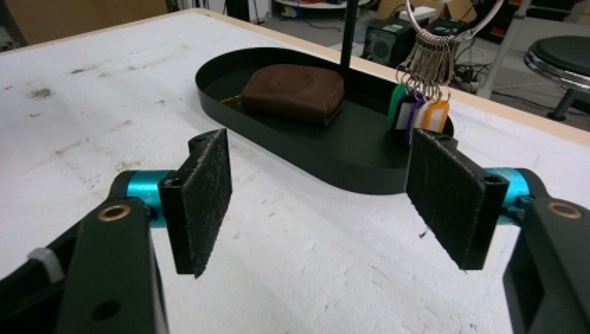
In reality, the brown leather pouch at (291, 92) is 10.7 cm wide.
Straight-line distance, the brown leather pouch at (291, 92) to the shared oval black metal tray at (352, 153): 9.5 cm.
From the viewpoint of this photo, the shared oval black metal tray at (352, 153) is 29.2 cm away.
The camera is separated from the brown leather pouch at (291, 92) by 32.5 cm.
